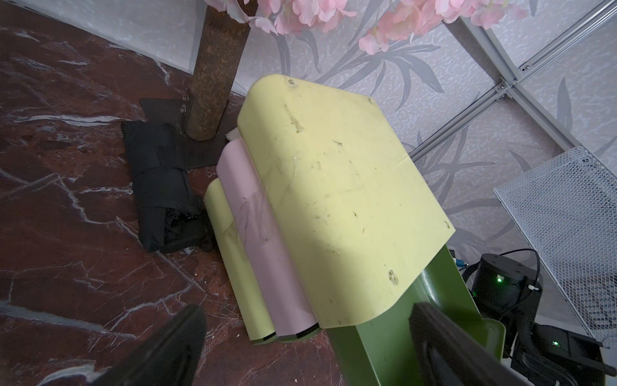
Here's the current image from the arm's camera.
[request] Would the tree trunk have to move leftward in the picture to reach its centre?
A. no B. yes
[reply] A
[request] Which half, top or bottom, does the tree trunk occupy after the frame is given a three-quarter turn clockwise?
A. bottom B. top
[reply] A
